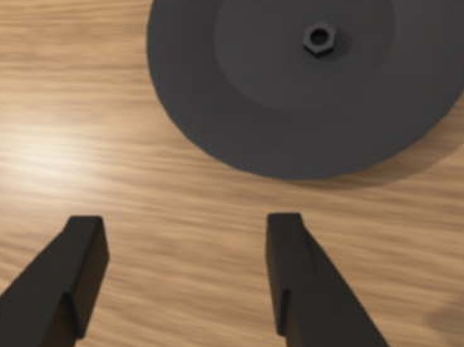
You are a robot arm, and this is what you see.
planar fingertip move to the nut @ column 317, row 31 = Right 6.5 cm; up 3.0 cm.
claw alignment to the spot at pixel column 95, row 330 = Left 5.8 cm; down 11.8 cm.
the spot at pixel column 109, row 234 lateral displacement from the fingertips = Left 5.4 cm.
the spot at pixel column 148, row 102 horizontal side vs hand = Left.
